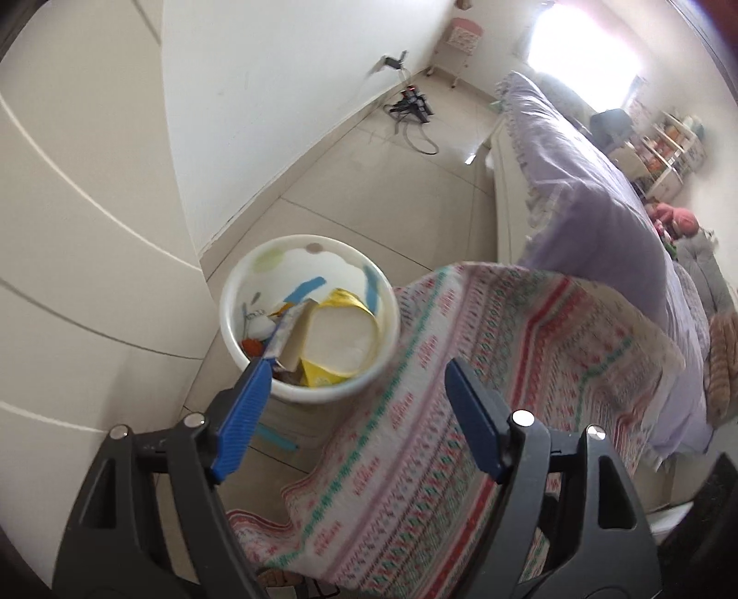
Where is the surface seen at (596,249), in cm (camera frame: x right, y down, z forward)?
(31.0, -5.3, 26.7)

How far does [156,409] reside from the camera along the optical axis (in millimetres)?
333

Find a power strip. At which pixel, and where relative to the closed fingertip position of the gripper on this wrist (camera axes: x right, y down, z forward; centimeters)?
(412, 104), offset (29.1, -101.2, 110.8)

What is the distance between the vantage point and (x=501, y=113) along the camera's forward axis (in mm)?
1243

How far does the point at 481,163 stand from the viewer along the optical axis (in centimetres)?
126.7

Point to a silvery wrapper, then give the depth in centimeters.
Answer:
[288,330], 30.4 centimeters

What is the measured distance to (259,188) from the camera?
0.652 metres

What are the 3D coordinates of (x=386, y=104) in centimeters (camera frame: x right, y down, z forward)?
(16.3, -102.6, 131.7)

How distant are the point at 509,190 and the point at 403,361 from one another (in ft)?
3.012

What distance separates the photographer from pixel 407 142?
113.9 centimetres

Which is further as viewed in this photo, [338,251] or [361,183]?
[361,183]

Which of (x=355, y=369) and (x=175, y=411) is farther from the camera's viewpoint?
(x=175, y=411)

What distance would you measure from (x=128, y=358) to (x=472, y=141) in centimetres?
176.5

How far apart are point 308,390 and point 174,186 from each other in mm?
244

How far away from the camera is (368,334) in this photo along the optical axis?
29.4 centimetres

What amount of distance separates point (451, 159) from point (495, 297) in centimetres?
106.3

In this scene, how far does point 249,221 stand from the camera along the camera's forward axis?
669 millimetres

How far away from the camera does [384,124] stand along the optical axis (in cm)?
117.2

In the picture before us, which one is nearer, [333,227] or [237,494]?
[237,494]

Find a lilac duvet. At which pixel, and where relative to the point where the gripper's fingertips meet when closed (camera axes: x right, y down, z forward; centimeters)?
(590, 194), offset (30.2, -15.9, 12.8)

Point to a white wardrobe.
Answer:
[83,231]

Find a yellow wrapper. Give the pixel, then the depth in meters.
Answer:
(341, 339), 0.290 meters

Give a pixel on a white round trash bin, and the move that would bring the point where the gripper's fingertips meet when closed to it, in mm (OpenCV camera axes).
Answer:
[240, 281], offset (-127, -44, 159)
